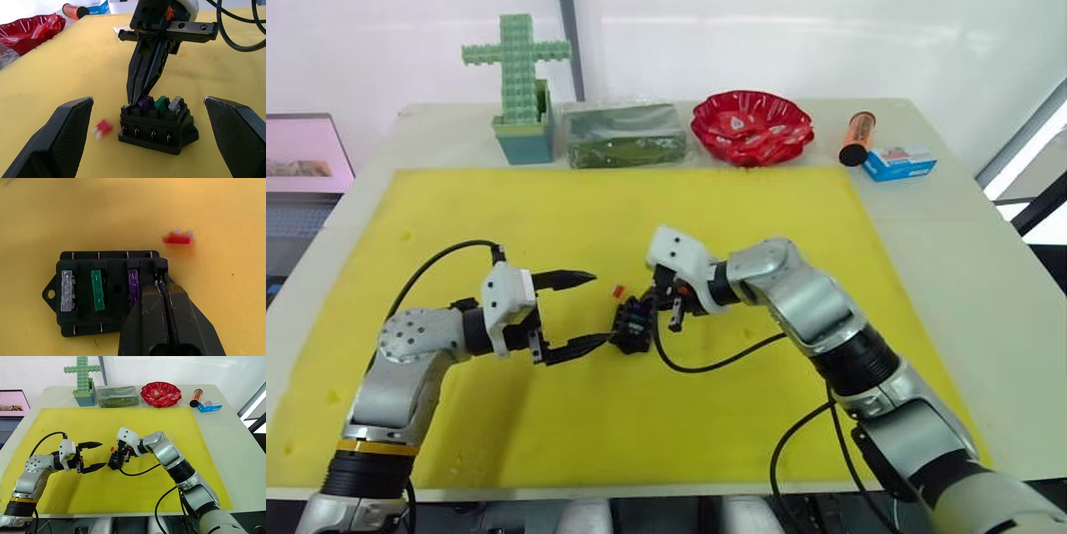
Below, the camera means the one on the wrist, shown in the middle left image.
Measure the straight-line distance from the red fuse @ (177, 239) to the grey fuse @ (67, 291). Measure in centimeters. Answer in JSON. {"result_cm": 8.0}
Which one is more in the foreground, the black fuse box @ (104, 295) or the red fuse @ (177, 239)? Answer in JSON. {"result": "black fuse box"}
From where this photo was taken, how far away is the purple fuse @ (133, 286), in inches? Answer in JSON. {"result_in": 4.5}
